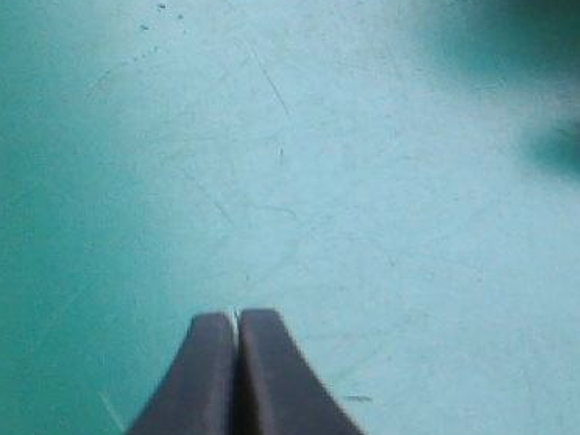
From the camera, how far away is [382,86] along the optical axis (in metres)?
0.331

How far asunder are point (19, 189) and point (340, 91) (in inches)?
5.55

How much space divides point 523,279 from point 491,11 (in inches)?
4.85

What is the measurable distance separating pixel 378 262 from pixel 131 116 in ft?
0.393

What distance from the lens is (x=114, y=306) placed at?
0.960 ft

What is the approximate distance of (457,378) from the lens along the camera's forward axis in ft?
0.941

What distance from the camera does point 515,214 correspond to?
0.311 metres

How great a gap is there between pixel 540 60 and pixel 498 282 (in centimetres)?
10.3

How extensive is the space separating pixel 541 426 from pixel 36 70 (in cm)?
24.5

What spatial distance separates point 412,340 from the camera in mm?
291

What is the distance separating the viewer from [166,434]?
83 millimetres

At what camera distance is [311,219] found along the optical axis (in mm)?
308

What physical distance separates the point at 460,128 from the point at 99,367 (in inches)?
6.80

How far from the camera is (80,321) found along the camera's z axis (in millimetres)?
290

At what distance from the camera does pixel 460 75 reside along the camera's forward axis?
0.334m

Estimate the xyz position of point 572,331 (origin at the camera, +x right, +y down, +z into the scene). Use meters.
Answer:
(0.102, 0.041, 0.294)

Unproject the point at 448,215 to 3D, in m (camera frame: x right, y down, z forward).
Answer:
(0.062, -0.001, 0.309)

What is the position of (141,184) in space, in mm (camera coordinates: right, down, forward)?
(-61, -13, 312)
